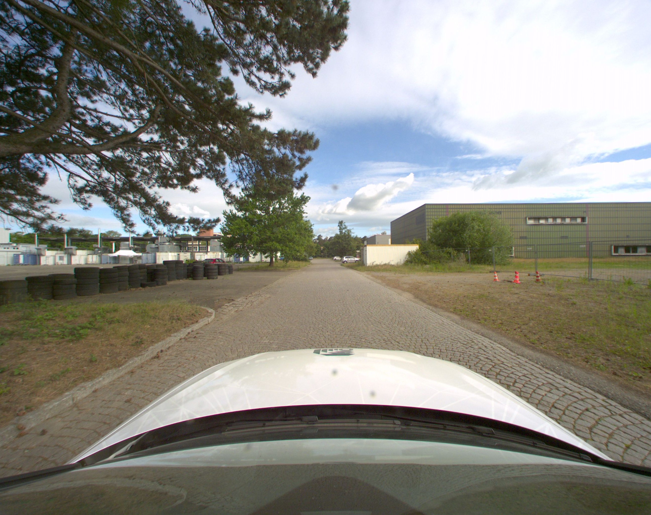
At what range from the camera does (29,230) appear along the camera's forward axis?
639 cm

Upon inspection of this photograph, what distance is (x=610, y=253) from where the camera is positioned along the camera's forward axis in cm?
4333

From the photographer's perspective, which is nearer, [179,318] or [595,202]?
[179,318]

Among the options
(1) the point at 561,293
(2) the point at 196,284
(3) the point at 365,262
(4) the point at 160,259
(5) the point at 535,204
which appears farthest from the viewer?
(4) the point at 160,259

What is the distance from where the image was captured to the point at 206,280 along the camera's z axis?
1624cm

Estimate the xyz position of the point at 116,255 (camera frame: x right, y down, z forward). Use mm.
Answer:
(-52060, -102, 59487)

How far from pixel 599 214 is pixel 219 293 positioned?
62714 mm

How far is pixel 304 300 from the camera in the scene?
867 centimetres

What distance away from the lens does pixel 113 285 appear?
1082 centimetres

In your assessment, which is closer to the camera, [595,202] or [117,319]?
[117,319]

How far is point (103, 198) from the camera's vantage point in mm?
11398

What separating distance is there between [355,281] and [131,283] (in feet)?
38.2

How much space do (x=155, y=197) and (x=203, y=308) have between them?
567cm

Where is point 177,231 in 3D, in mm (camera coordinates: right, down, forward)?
(-6490, -1018, 10384)

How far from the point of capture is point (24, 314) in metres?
4.41

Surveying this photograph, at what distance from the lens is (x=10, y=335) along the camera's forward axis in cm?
362

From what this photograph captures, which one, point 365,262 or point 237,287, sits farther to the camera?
point 365,262

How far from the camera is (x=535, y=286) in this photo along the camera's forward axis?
10.8 metres

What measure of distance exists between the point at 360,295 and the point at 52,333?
7974mm

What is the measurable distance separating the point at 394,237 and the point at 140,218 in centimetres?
5868

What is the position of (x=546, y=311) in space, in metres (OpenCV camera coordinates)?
(5.70, 1.44, 6.41)

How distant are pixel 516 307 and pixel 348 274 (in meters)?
14.0

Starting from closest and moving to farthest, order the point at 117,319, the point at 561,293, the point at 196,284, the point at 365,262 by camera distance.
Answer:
1. the point at 117,319
2. the point at 561,293
3. the point at 196,284
4. the point at 365,262
